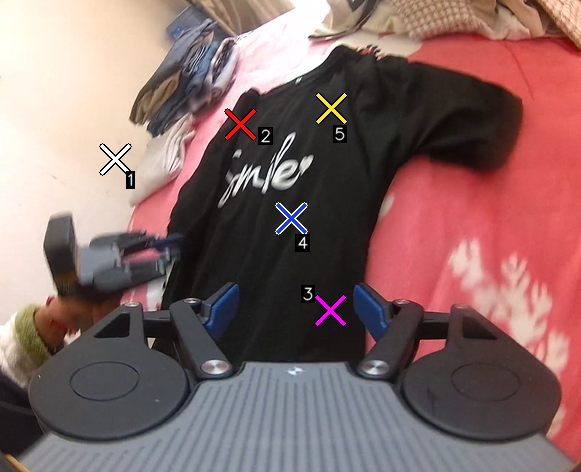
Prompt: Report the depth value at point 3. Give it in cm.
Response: 19.7

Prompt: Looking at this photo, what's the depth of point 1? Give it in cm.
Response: 115.1

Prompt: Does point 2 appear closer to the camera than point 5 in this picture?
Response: no

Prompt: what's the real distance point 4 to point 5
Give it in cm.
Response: 15.0

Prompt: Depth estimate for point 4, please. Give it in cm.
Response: 26.6

